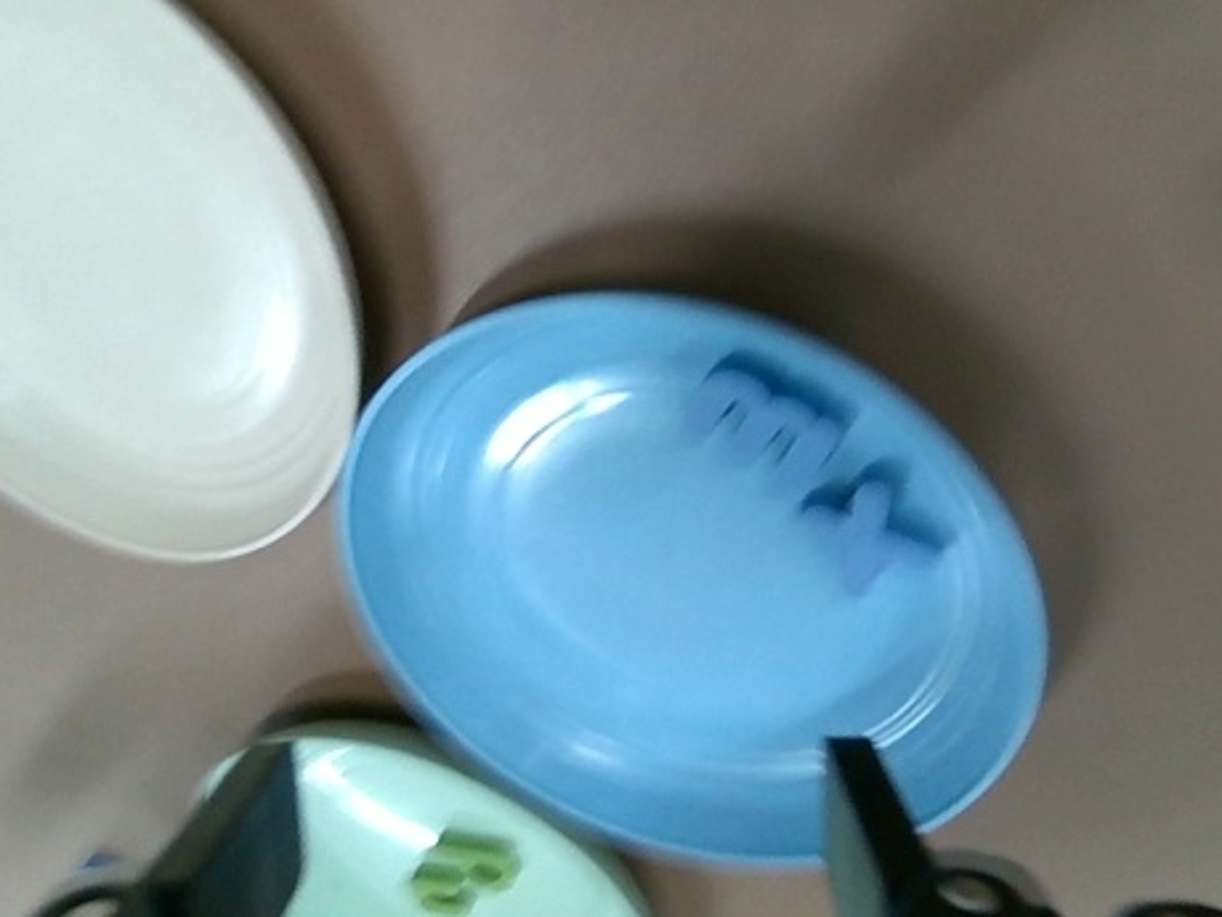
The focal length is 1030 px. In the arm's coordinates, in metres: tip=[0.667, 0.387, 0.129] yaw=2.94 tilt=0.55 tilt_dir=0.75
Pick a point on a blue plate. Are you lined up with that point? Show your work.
Blue plate: pixel (665, 548)
Spot straight below the gripper: (743, 392)
Gap right in the image ≈ -0.020 m
Gap up in the image ≈ -0.058 m
Image right, in the arm's axes = (cos(yaw), sin(yaw)) = (cos(2.94), sin(2.94)) = (-0.980, 0.200)
Image up, in the arm's axes = (-sin(yaw), cos(yaw)) = (-0.200, -0.980)
Move = gap right × image right + gap up × image up = -0.020 × (-0.980, 0.200) + (-0.058) × (-0.200, -0.980) = (0.031, 0.053) m
Target = tip + move = (0.667, 0.387) + (0.031, 0.053) = (0.698, 0.440) m
Length of the move = √(0.031² + 0.053²) = 0.061 m
Lined up (within 0.02 m)? 0.061 ≥ 0.02, so no
